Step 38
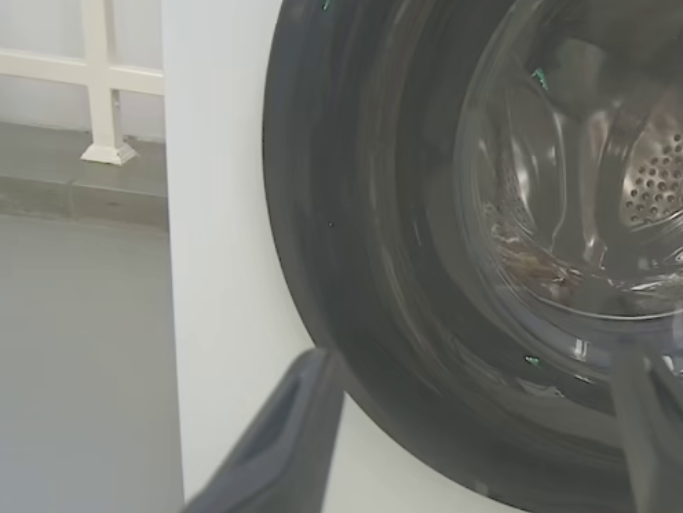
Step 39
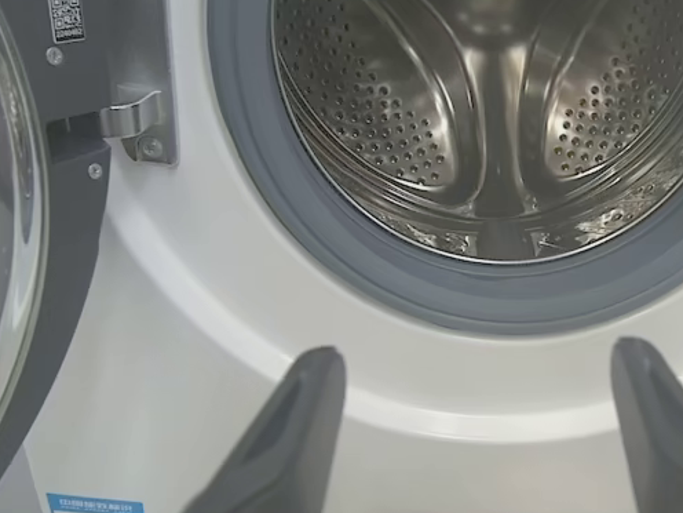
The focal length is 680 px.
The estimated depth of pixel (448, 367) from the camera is 44.6cm.
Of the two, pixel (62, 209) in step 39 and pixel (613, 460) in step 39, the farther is pixel (613, 460) in step 39.
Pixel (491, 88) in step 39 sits 69.5cm from the camera.
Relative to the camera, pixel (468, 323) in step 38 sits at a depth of 39.9cm.
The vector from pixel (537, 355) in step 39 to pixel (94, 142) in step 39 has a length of 28.2cm.
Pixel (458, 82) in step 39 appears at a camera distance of 69.9cm.
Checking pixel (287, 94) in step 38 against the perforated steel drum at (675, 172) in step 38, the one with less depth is pixel (287, 94) in step 38.
